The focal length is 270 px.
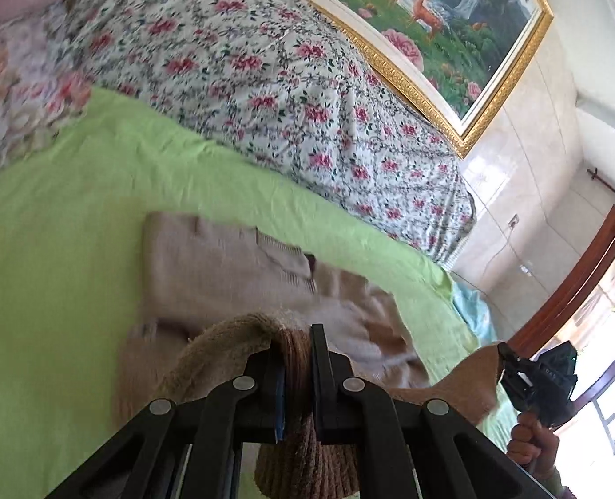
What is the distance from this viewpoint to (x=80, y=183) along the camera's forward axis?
300 millimetres

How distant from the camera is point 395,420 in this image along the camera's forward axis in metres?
0.060

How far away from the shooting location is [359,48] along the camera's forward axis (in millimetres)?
657

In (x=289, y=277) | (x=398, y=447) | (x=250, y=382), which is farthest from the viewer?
(x=289, y=277)

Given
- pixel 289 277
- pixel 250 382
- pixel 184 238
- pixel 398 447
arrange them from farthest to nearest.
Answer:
pixel 289 277 > pixel 184 238 > pixel 250 382 > pixel 398 447

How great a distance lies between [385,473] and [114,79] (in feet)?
2.121

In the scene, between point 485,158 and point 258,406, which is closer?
point 258,406

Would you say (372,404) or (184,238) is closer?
(372,404)

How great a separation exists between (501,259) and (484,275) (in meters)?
0.201

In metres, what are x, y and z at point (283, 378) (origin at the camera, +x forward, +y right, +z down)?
(0.088, -0.008, 0.045)

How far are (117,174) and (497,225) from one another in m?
1.878

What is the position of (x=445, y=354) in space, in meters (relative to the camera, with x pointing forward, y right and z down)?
(0.571, 0.338, 0.252)

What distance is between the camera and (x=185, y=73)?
411 millimetres

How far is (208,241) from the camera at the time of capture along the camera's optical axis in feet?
1.267

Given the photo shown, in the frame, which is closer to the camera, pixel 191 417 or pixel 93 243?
pixel 191 417

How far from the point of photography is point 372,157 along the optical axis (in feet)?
2.161

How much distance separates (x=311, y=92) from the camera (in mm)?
508

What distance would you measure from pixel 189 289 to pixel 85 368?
6.58 inches

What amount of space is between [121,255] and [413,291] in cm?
73.7

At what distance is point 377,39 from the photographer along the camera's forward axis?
2.162ft

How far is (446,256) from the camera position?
40.79 inches

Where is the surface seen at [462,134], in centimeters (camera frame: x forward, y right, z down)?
(96.6, 67.1, -49.9)

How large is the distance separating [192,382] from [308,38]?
620 millimetres
